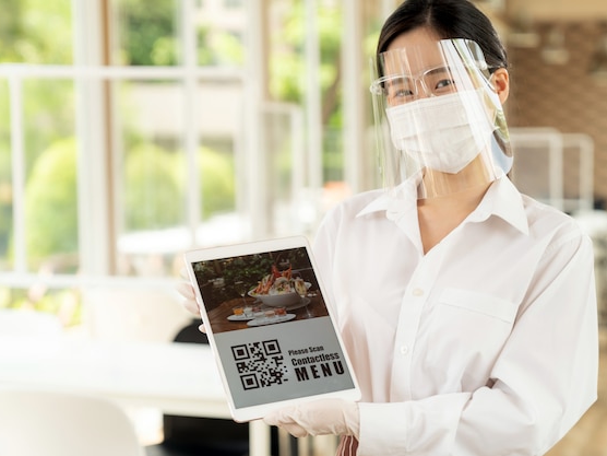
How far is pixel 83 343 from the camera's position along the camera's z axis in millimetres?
2815

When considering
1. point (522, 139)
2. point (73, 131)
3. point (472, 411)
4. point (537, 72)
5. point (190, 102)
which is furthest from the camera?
point (537, 72)

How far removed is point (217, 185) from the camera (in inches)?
200

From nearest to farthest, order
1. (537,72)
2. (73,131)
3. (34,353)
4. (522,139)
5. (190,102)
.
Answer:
(34,353), (190,102), (73,131), (522,139), (537,72)

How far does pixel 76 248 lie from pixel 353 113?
214 cm

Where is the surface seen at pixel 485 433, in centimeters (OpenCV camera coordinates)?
(22, 25, 119)

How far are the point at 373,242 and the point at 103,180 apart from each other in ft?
12.1

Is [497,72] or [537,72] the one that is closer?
[497,72]

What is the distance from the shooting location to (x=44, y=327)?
3.00 metres

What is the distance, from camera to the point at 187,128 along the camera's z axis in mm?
3270

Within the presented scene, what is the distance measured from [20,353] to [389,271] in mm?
1657

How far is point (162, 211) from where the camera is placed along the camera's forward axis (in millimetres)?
5040

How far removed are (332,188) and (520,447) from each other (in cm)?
533

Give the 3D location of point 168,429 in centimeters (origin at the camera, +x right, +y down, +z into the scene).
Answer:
(-36, 54, 265)

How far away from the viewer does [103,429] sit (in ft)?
5.98

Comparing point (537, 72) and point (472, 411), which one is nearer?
point (472, 411)

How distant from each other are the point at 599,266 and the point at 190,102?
199 inches

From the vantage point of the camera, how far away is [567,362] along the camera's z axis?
120cm

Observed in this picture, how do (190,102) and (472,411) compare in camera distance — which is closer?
(472,411)

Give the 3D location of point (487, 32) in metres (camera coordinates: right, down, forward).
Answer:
(0.24, -0.25, 1.26)

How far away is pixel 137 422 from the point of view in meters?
4.16

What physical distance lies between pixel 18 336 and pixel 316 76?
11.9 feet

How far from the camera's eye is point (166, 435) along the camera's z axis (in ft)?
8.72
